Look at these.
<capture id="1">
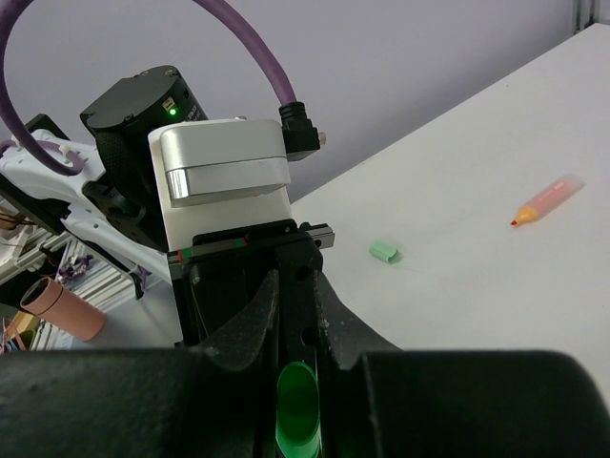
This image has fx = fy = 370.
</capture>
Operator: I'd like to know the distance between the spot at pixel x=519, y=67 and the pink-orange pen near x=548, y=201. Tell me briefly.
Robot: About 41.5 centimeters.
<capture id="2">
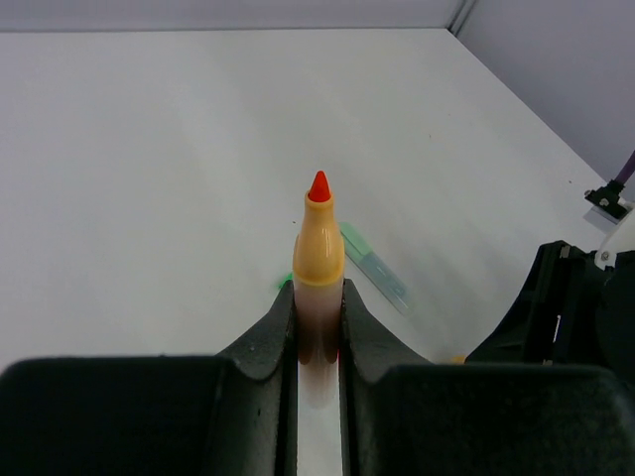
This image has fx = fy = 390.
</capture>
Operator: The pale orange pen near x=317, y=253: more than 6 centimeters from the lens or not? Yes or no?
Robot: yes
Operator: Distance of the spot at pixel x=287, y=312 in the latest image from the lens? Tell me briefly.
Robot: 11.3 centimeters.
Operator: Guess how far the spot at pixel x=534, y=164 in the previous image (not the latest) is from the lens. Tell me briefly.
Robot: Roughly 52.5 centimeters from the viewpoint.
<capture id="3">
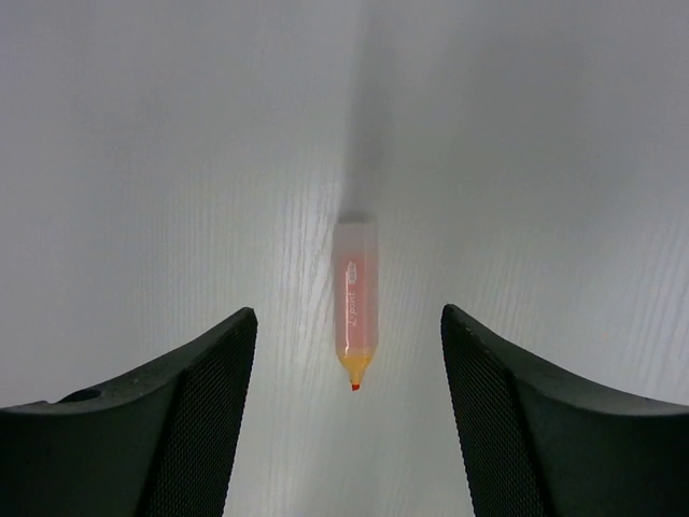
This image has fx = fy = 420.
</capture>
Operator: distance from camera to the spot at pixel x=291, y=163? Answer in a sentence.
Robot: It's roughly 23.9 centimeters from the lens.
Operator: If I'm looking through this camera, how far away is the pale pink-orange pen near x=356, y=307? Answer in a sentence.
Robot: Its depth is about 24.7 centimeters.
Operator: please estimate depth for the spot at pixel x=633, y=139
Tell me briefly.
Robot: Approximately 21.8 centimeters.
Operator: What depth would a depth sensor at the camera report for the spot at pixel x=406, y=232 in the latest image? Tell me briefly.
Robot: 24.2 centimeters.
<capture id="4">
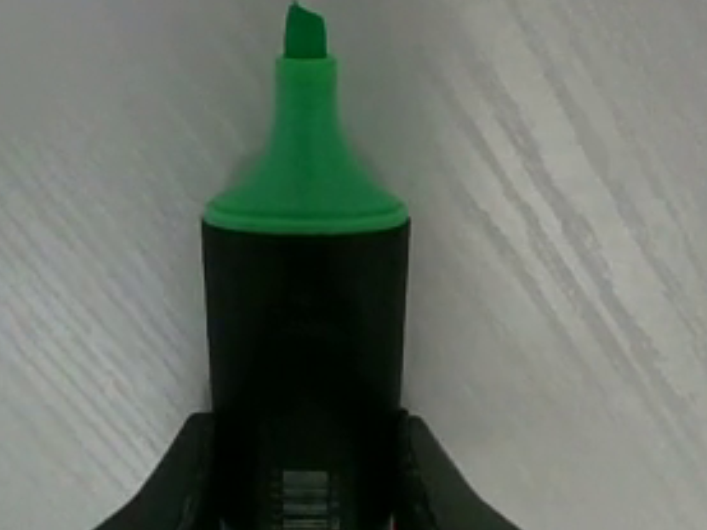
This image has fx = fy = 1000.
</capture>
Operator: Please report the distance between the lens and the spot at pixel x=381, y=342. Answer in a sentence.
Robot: It's about 13.4 centimeters away.
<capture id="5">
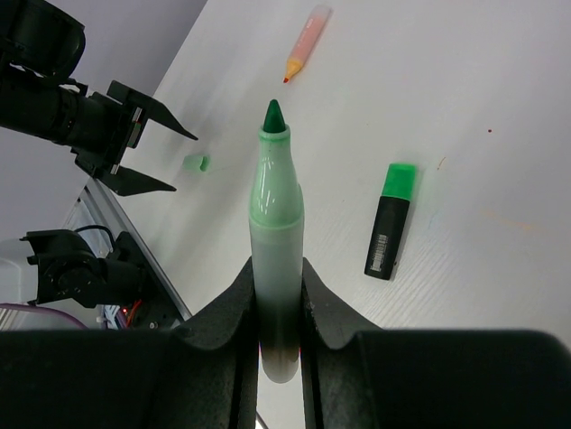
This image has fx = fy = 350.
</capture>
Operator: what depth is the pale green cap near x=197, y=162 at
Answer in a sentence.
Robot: The camera is 49.3 centimeters from the pale green cap near x=197, y=162.
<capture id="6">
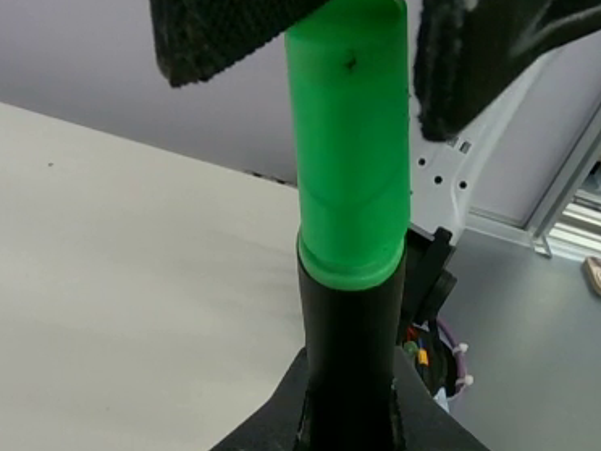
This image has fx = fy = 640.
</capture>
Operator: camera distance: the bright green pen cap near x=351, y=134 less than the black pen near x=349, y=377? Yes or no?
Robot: yes
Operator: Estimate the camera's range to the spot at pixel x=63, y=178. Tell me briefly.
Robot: Looks like 64.4 centimeters.
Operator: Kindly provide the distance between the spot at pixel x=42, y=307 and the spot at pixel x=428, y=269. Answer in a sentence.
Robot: They're about 30.1 centimeters apart.
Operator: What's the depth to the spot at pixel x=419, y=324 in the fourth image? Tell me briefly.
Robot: Looks like 14.6 centimeters.
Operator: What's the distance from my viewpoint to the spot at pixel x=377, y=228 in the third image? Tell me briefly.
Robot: Somewhere near 24.2 centimeters.
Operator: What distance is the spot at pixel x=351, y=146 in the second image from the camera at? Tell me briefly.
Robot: Estimated at 51.1 centimeters.
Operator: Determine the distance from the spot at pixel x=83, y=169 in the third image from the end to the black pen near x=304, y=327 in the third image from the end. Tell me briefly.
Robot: Roughly 3.9 centimeters.
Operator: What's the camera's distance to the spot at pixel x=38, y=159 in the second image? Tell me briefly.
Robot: Roughly 36.9 centimeters from the viewpoint.
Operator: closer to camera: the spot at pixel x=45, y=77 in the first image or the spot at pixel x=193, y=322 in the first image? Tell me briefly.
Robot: The spot at pixel x=193, y=322 in the first image.
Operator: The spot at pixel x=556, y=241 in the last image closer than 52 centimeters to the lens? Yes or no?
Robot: no
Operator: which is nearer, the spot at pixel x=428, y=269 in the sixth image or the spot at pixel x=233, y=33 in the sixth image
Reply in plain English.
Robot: Going with the spot at pixel x=233, y=33 in the sixth image.
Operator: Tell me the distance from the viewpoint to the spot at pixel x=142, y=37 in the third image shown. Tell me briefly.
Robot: Somewhere near 23.2 centimeters.
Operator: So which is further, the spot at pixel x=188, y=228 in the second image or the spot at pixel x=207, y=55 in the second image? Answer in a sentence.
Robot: The spot at pixel x=207, y=55 in the second image is the more distant one.
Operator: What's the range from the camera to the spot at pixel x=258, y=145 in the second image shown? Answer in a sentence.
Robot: The spot at pixel x=258, y=145 in the second image shown sits about 46.3 centimeters away.
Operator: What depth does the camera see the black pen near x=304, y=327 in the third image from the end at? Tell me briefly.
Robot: About 13.0 centimeters.
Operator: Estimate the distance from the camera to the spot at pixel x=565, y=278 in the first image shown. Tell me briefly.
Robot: 40.8 centimeters from the camera.
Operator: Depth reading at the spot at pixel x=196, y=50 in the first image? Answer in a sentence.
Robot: It's 57.1 centimeters away.
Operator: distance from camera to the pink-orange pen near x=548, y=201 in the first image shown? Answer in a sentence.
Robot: Its depth is about 47.1 centimeters.
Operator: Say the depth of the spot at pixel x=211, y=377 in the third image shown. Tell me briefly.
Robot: Roughly 10.1 centimeters.
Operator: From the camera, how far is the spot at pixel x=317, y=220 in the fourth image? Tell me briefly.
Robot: Around 12.6 centimeters.
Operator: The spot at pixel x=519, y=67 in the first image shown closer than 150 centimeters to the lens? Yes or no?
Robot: yes
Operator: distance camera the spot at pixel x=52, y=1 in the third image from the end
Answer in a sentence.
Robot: The spot at pixel x=52, y=1 in the third image from the end sits about 13.2 centimeters away.
